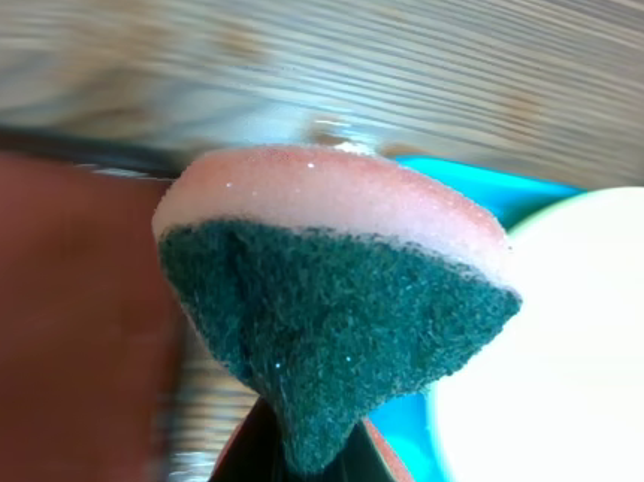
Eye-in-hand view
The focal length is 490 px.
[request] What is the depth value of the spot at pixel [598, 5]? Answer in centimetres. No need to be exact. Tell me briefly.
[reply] Along the camera's viewing axis, the spot at pixel [598, 5] is 27 cm out.
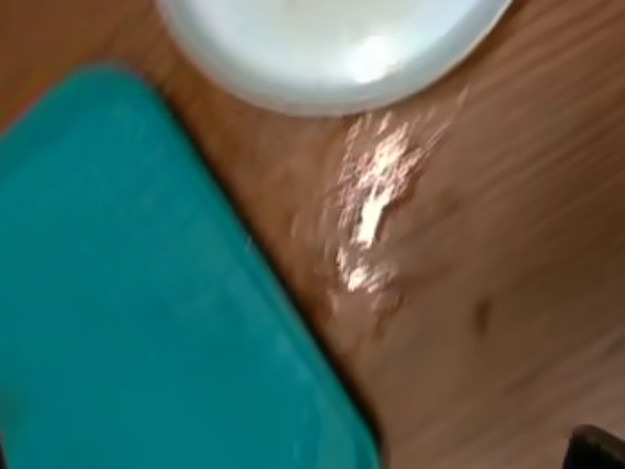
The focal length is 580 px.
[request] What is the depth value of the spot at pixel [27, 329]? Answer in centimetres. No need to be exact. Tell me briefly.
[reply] Along the camera's viewing axis, the spot at pixel [27, 329] is 37 cm out.
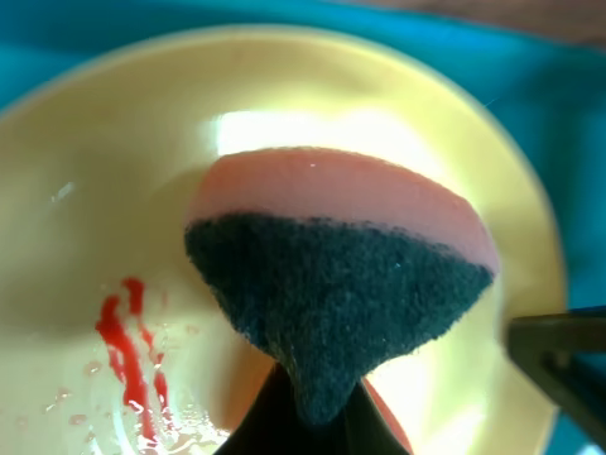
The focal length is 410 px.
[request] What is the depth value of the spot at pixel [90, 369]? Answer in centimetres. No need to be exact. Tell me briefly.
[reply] Along the camera's viewing axis, the spot at pixel [90, 369] is 11 cm out.
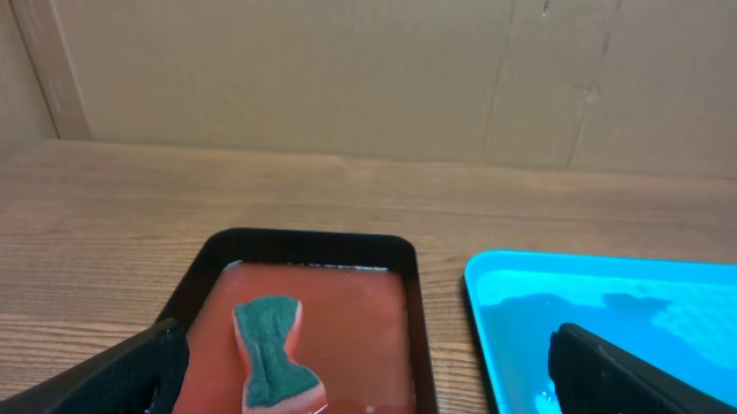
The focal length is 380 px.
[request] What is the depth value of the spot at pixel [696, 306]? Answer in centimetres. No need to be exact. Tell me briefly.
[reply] Along the camera's viewing axis, the spot at pixel [696, 306] is 34 cm out.
